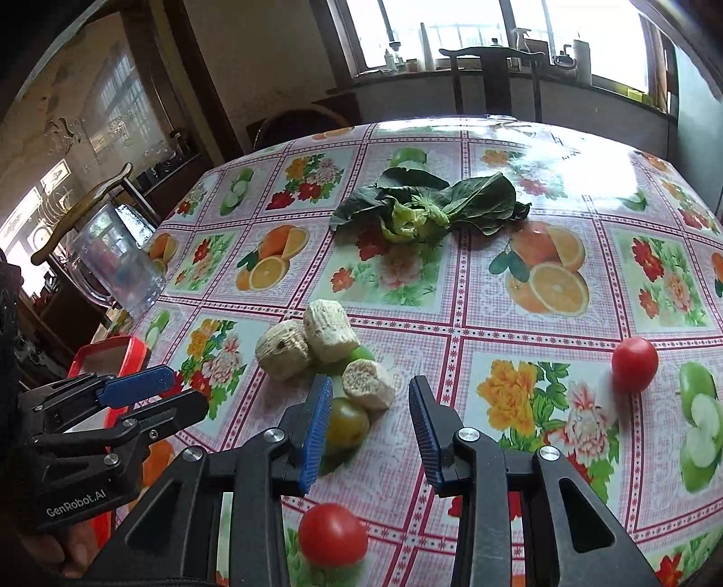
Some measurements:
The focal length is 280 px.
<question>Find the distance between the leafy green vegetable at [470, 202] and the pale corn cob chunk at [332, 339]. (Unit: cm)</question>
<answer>15.9 centimetres</answer>
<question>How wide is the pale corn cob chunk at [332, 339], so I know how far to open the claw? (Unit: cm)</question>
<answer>2.7 centimetres</answer>
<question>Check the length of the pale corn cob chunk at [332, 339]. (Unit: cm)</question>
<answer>4.0 centimetres</answer>
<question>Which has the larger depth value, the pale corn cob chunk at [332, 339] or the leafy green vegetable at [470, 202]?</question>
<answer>the leafy green vegetable</answer>
